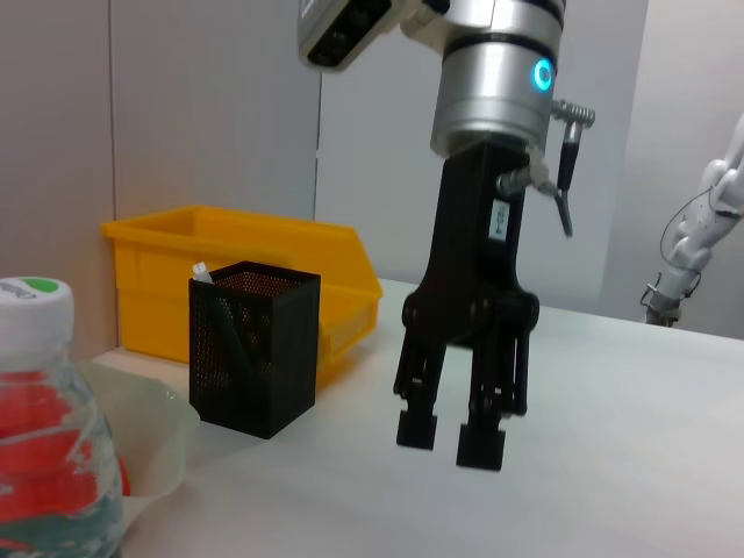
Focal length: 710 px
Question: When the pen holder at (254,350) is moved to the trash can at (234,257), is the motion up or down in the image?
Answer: up

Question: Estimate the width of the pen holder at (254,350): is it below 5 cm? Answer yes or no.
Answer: no

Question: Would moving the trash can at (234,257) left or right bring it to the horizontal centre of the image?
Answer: right

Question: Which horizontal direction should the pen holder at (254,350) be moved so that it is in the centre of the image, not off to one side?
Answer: right

